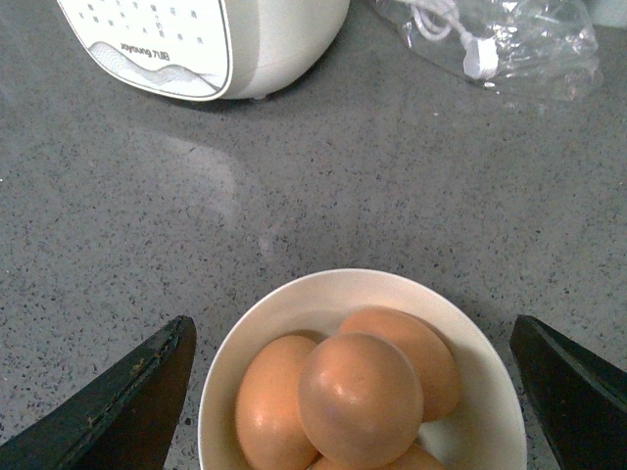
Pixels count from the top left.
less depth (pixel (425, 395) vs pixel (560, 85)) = Pixel (425, 395)
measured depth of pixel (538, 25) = 322 mm
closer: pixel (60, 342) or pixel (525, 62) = Pixel (60, 342)
